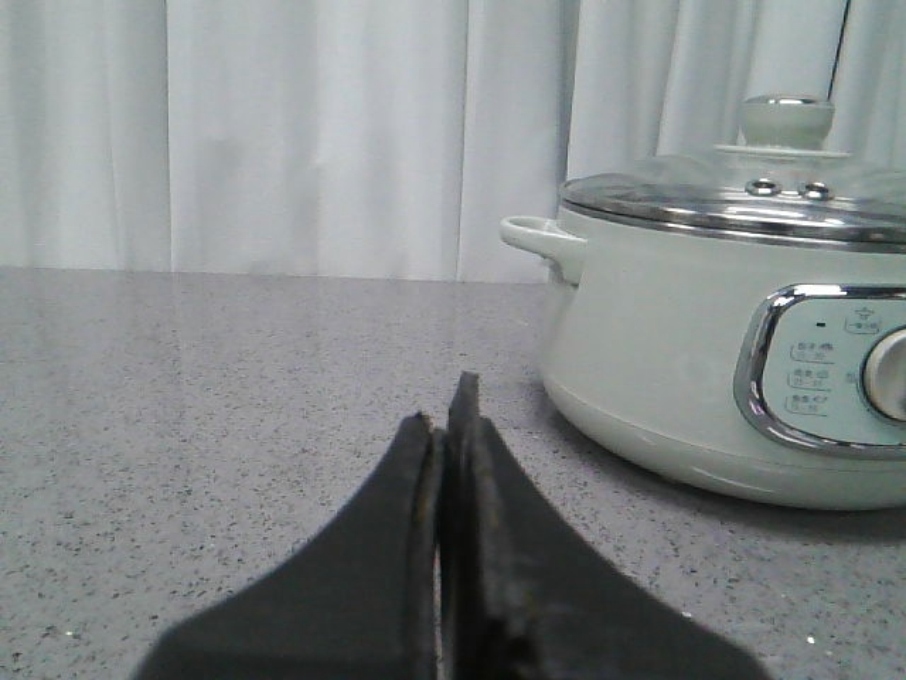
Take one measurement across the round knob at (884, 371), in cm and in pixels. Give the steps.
Physical span ≈ 3.1 cm
Edges: (884, 339), (884, 414)
Span in the image = 414 - 339 = 75 px
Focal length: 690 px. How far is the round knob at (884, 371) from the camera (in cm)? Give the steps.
Depth = focal length · physical span / span in the image = 690 · 3.1 / 75 = 28.5 cm
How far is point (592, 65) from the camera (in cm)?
73.3
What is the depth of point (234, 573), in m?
0.273
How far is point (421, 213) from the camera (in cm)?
78.0
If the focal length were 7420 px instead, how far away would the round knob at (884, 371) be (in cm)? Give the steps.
Depth = focal length · physical span / span in the image = 7420 · 3.1 / 75 = 306.7 cm
